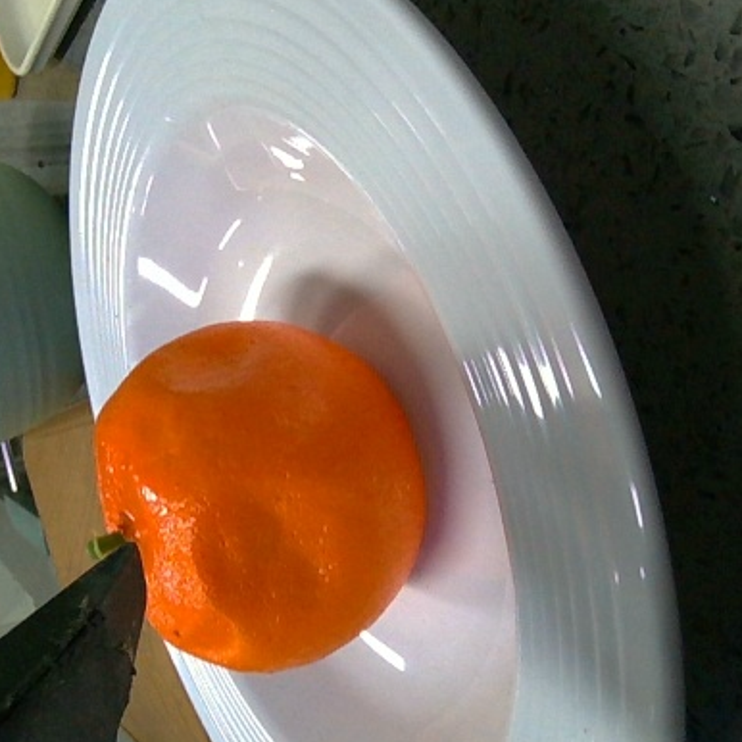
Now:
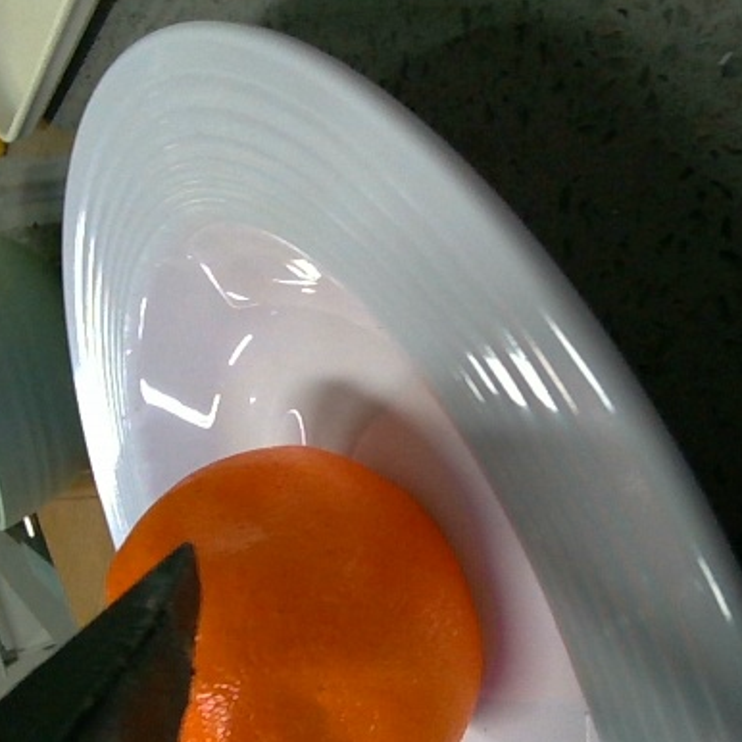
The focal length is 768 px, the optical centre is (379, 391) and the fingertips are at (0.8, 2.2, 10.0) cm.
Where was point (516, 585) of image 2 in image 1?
[466, 460]
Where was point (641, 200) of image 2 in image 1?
[567, 78]
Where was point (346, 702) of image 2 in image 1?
[300, 514]
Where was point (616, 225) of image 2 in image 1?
[547, 102]
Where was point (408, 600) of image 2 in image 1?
[362, 438]
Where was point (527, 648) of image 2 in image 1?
[468, 515]
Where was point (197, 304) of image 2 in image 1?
[197, 185]
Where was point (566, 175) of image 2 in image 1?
[509, 62]
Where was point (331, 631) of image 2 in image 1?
[291, 448]
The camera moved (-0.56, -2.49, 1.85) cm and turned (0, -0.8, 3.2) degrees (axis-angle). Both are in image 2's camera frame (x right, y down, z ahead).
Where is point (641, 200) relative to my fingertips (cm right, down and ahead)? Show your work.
Match in image 1: (567, 78)
Lens distortion: small
Corrected for the turn = (567, 78) rotated by (0, 0.8, -3.2) degrees = (561, 67)
Shift in y = 67 - 200 = -133 px
Pixels from centre = 67 - 391 = -324 px
Depth = (focal length · move down - pixels from centre · move ahead) / shift = (768 · (-2.49) - (-324) · 1.85) / (-133) = (-1912.32 - (-599.4)) / (-133) = -1312.92 / (-133) = 9.9 cm
Right of the camera = (x - centre x) · depth / focal length = (641 - 379) · 9.9 / 768 = 3.4 cm
Down from the camera = (y - centre y) · depth / focal length = (200 - 391) · 9.9 / 768 = -2.5 cm
From the fingertips = (right, down, depth) - fingertips = (3.4, -2.5, 9.9) - (0.8, 2.2, 10.0) = (2.6, -4.7, -0.1) cm
Would closing now pinch that exact spot? no
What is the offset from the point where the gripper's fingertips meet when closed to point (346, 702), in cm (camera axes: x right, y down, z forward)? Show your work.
Match in image 1: (300, 514)
Lens distortion: small
Corrected for the turn = (300, 514) rotated by (0, 0.8, -3.2) degrees = (318, 518)
Shift in y = 518 - 702 = -184 px
Pixels from centre = 518 - 391 = 127 px
Depth = (focal length · move down - pixels from centre · move ahead) / shift = (768 · (-2.49) - 127 · 1.85) / (-184) = (-1912.32 - 234.95) / (-184) = -2147.27 / (-184) = 11.7 cm
Right of the camera = (x - centre x) · depth / focal length = (346 - 379) · 11.7 / 768 = -0.5 cm
Down from the camera = (y - centre y) · depth / focal length = (702 - 391) · 11.7 / 768 = 4.7 cm
From the fingertips = (right, down, depth) - fingertips = (-0.5, 4.7, 11.7) - (0.8, 2.2, 10.0) = (-1.3, 2.5, 1.7) cm
Would closing now pinch that exact spot? no
